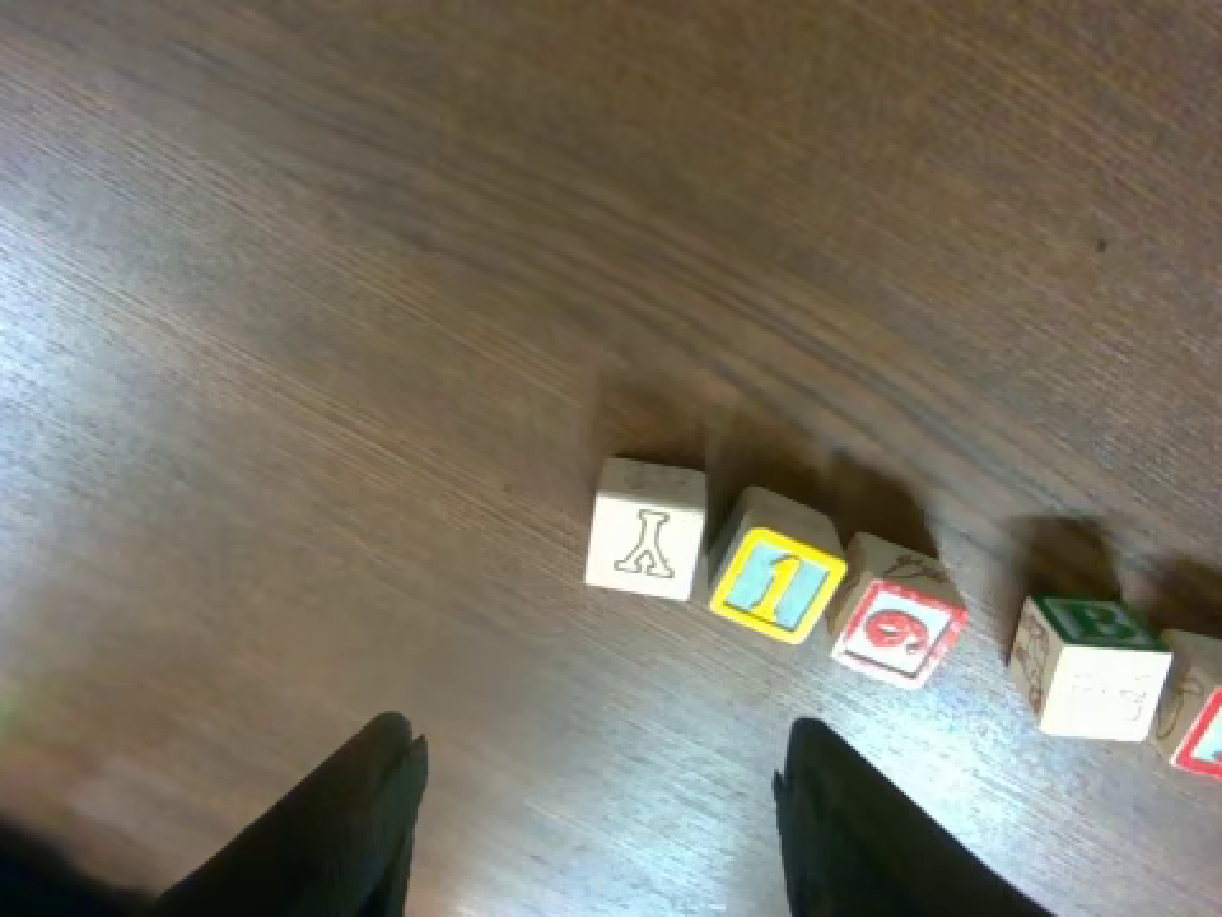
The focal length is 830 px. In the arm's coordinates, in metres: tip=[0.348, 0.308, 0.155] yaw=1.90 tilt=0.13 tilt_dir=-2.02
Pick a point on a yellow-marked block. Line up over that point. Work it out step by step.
Yellow-marked block: at (782, 564)
Where the gripper would land: (648, 393)
Gap right in the image ≈ 0.040 m
Gap up in the image ≈ -0.041 m
Image right, in the arm's axes = (cos(yaw), sin(yaw)) = (cos(1.90), sin(1.90)) = (-0.323, 0.946)
Image up, in the arm's axes = (-sin(yaw), cos(yaw)) = (-0.946, -0.323)
Move = gap right · image right + gap up · image up = 0.040 · (-0.323, 0.946) + (-0.041) · (-0.946, -0.323) = (0.026, 0.051) m
New position = tip + move = (0.348, 0.308) + (0.026, 0.051) = (0.374, 0.359) m
Length of the move = √(0.026² + 0.051²) = 0.057 m
Lined up to begin with (within 0.02 m)? 0.057 ≥ 0.02, so no
